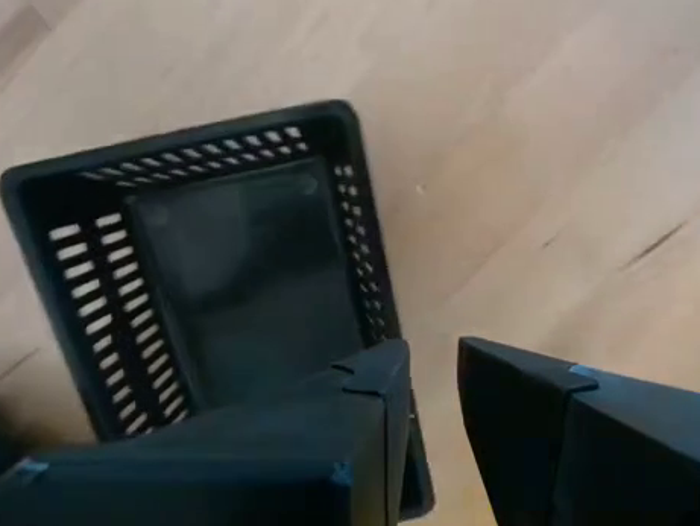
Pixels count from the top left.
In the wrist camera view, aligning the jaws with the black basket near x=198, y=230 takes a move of 8.5 centimetres left and 0.6 centimetres up.
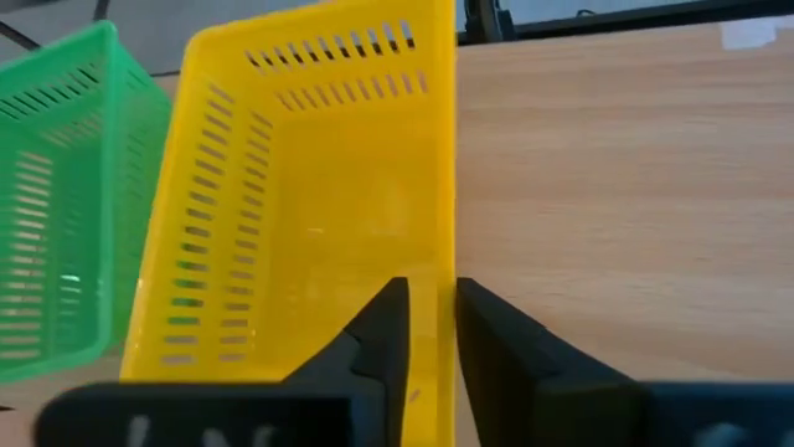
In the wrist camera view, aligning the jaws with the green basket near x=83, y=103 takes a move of 19.3 centimetres left and 4.0 centimetres up.
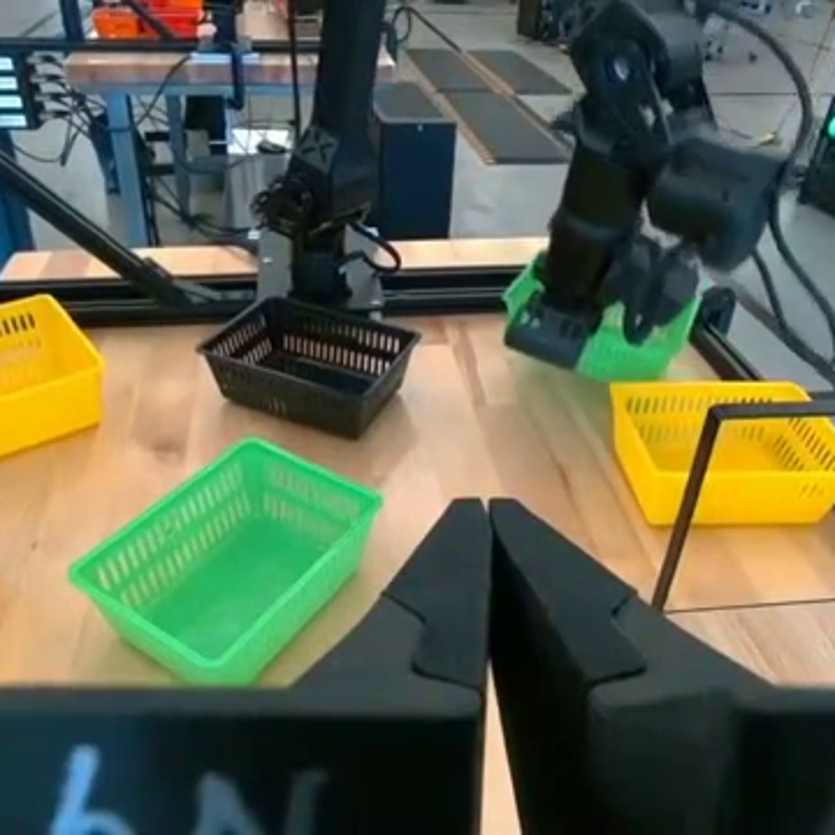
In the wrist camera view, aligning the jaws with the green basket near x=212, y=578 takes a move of 12.9 centimetres left and 20.5 centimetres down.
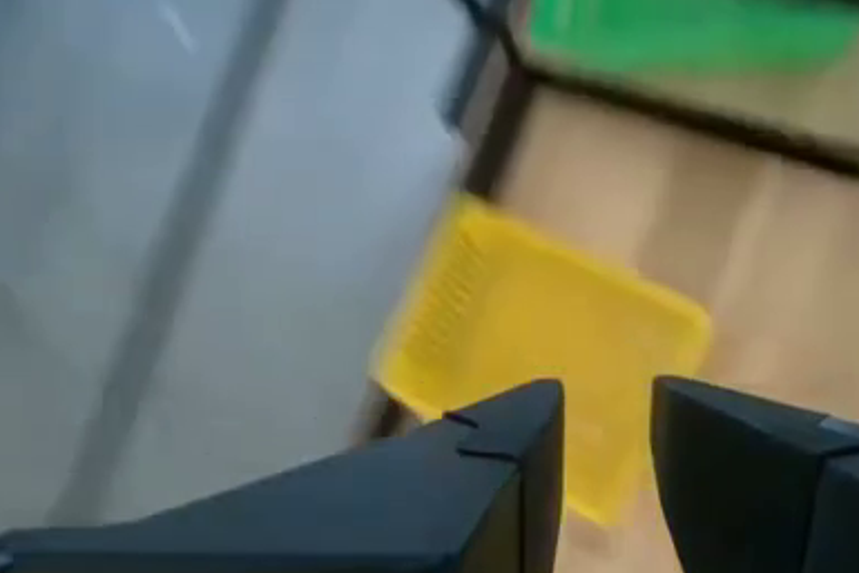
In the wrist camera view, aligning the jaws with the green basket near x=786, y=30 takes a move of 10.0 centimetres right and 5.6 centimetres up.
